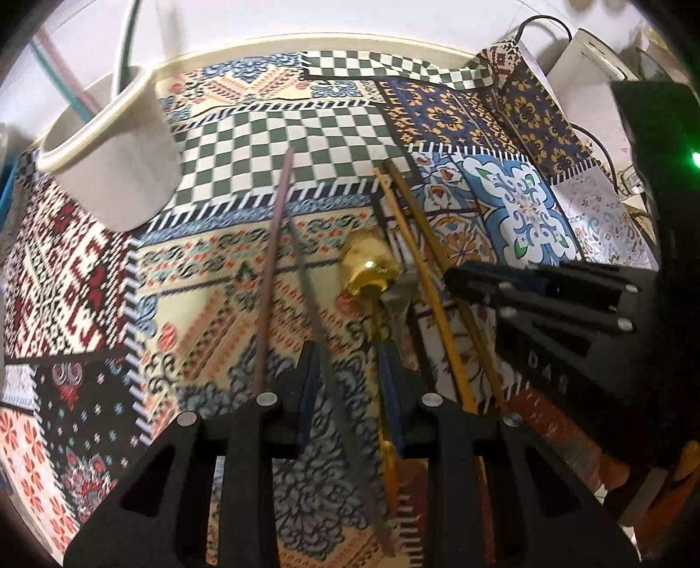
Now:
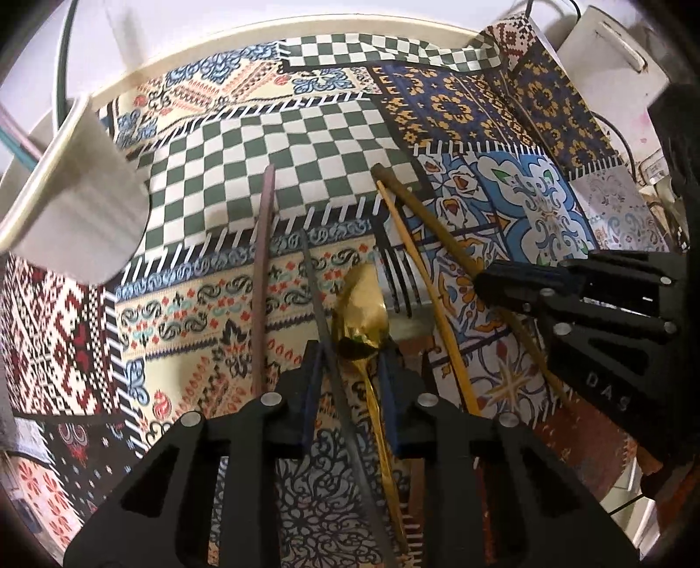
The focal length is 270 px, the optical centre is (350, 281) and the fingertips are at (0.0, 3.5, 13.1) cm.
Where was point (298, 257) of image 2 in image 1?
[308, 218]
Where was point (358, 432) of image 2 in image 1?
[349, 370]
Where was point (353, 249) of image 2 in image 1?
[353, 215]
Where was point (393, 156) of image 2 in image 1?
[390, 151]
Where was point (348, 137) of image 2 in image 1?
[354, 134]
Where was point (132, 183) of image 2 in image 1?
[173, 150]
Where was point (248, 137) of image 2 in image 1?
[272, 126]
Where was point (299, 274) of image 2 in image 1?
[307, 231]
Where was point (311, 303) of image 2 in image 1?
[316, 253]
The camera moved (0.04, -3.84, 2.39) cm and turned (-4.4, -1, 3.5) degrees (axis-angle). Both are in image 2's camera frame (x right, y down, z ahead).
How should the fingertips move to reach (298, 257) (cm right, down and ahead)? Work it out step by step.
Match in image 1: (308, 218)
Lens distortion: small
Corrected for the turn = (308, 218) rotated by (4.4, 1, -3.5) degrees = (308, 199)
Parallax in y = 199 - 257 = -58 px
Pixels from centre = 199 - 281 = -82 px
Depth = (focal length · move down - pixels from centre · move ahead) / parallax = (270 · (-3.84) - (-82) · 2.39) / (-58) = (-1036.8 - (-195.98)) / (-58) = -840.82 / (-58) = 14.5 cm
Right of the camera = (x - centre x) · depth / focal length = (298 - 350) · 14.5 / 270 = -2.8 cm
Down from the camera = (y - centre y) · depth / focal length = (257 - 281) · 14.5 / 270 = -1.3 cm
From the fingertips = (right, down, depth) - fingertips = (-2.8, -1.3, 14.5) - (0.0, 3.5, 13.1) = (-2.8, -4.8, 1.4) cm
Is that point where the fingertips would close? no
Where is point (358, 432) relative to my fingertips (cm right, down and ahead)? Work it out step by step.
Match in image 1: (349, 370)
Lens distortion: too large to triangulate
Depth by eye ≈ 11.9 cm
Right of the camera ≈ 0.4 cm
Down from the camera ≈ 7.5 cm
From the fingertips = (right, down, depth) - fingertips = (0.4, 7.5, 11.9) - (0.0, 3.5, 13.1) = (0.4, 4.0, -1.2) cm
Is that point where the fingertips would close? no
